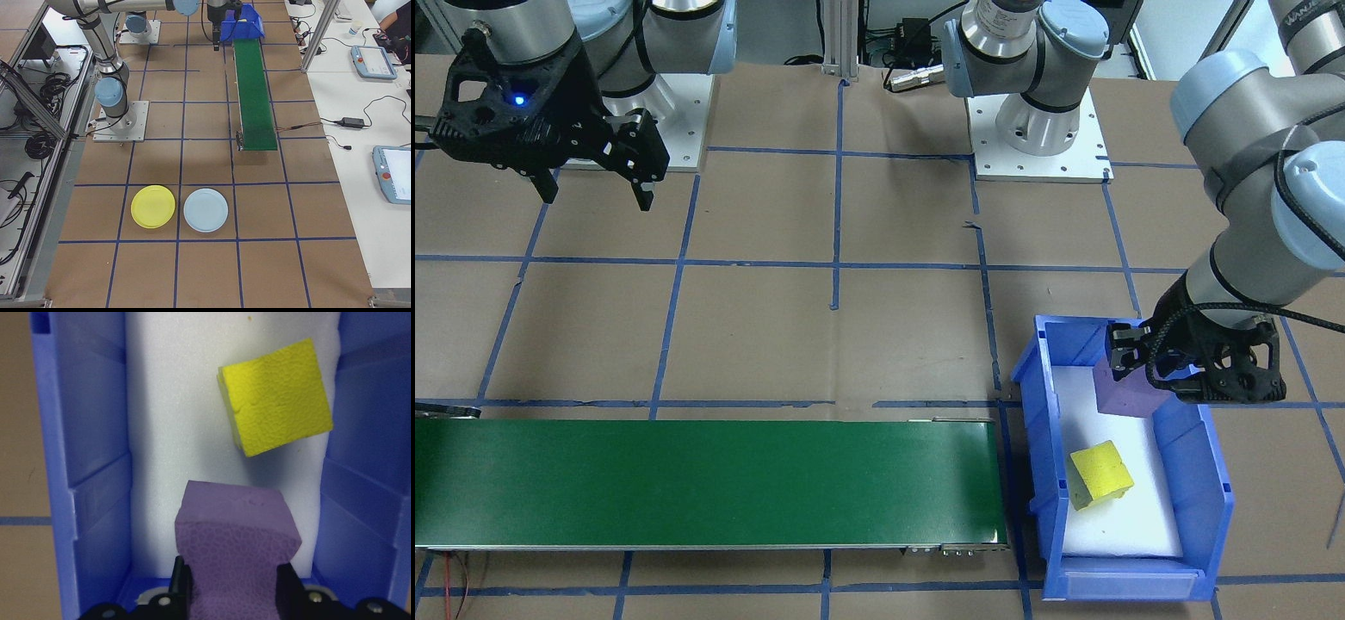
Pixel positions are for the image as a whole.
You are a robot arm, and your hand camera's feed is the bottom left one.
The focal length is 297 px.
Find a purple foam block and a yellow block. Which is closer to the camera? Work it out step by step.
Purple foam block: at (235, 552), depth ~ 13.5 cm
Yellow block: at (276, 394), depth ~ 18.7 cm
Depths: 13.5 < 18.7
Closer to the camera: purple foam block
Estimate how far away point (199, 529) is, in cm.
13.4
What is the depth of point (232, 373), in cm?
18.6
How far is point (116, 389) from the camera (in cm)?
22.3
